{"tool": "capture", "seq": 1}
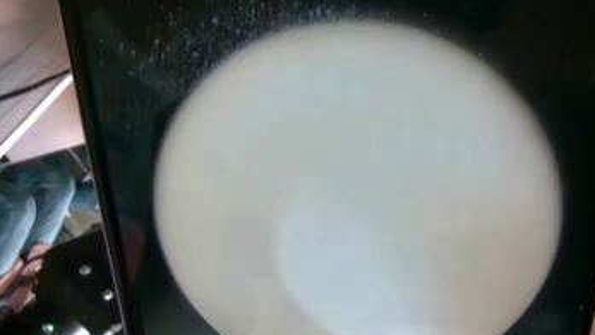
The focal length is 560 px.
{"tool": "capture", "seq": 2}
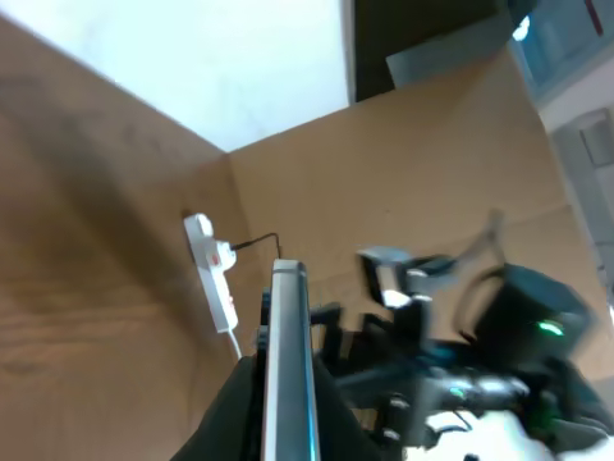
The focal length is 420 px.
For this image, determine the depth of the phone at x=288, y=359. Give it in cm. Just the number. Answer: 6.9
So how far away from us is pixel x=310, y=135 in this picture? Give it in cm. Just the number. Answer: 110.7
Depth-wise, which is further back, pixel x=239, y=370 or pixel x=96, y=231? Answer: pixel x=96, y=231
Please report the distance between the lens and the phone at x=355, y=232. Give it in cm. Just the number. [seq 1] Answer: 7.7
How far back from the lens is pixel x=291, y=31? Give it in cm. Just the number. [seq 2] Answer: 63.7
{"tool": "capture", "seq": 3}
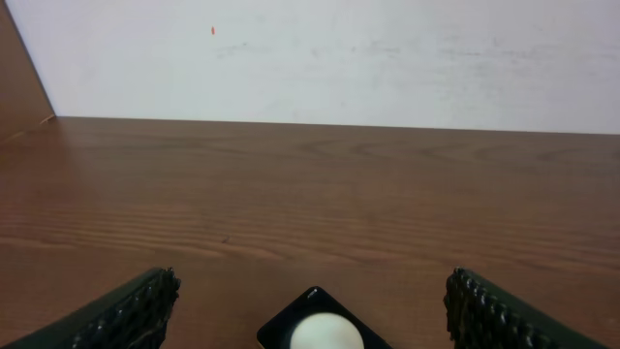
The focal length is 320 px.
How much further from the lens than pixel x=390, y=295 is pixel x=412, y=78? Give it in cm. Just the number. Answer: 27.4
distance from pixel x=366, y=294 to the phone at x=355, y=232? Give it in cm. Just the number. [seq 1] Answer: 1.0
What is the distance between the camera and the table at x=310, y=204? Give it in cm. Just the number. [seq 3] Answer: 40.0
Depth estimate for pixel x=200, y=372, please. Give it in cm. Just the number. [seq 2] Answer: 59.2
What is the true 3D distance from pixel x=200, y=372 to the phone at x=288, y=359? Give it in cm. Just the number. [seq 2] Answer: 57.4
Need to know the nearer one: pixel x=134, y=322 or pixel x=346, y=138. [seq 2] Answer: pixel x=134, y=322
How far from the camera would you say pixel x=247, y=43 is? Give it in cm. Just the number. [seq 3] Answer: 54.1
